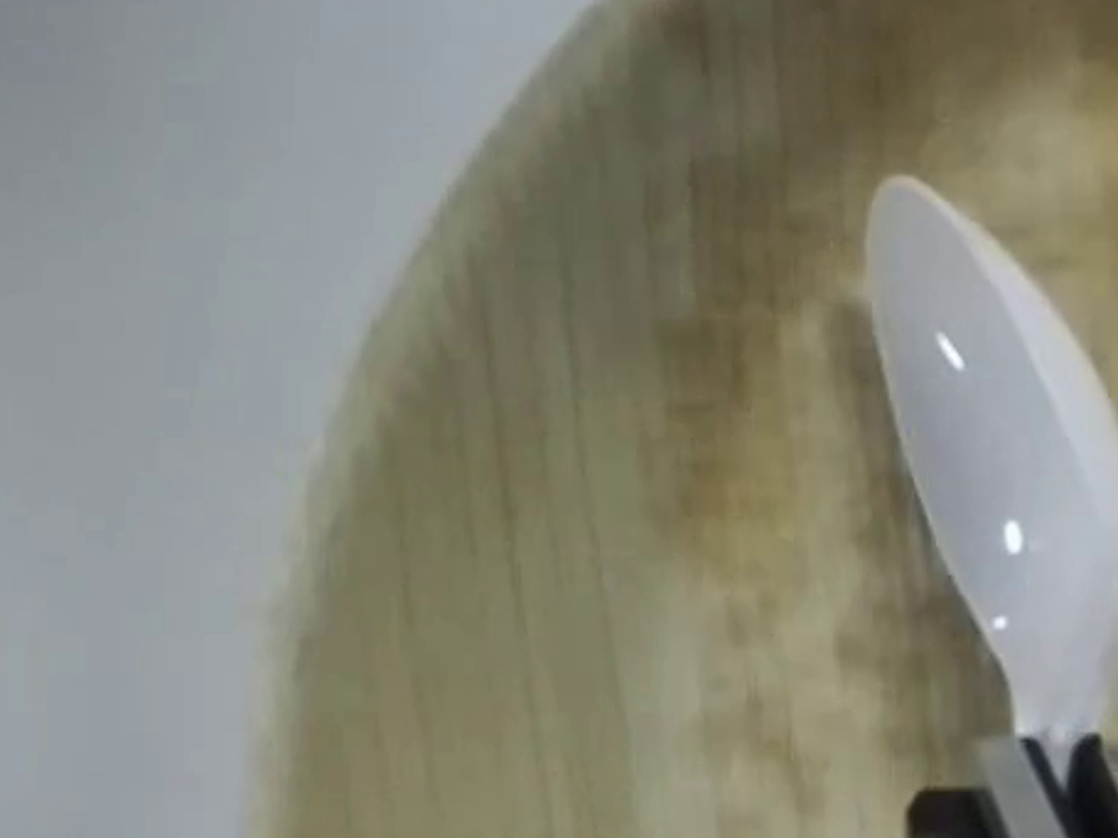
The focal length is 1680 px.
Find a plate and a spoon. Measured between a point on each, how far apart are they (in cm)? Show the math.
Plate: pixel (485, 755), depth ~ 19.2 cm
Spoon: pixel (1011, 468), depth ~ 17.2 cm
Offset across the image ~ 6.4 cm
Depth offset = 19.2 - 17.2 = 2.0 cm
Distance = sqrt(offset across the image**2 + depth offset**2) = sqrt(6.4**2 + 2.0**2) = 6.7 cm
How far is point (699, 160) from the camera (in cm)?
16.8
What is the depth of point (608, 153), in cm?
16.2
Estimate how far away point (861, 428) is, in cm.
18.7
